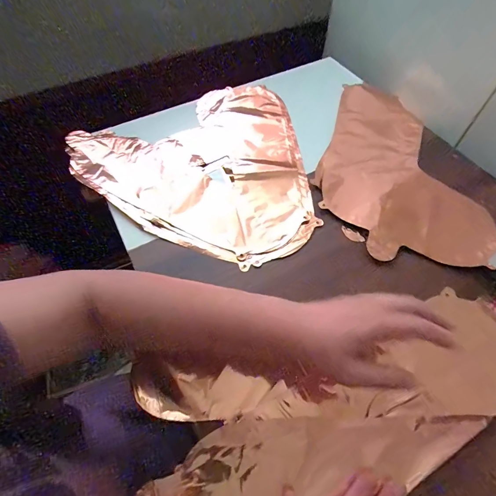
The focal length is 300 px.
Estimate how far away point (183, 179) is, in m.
0.493
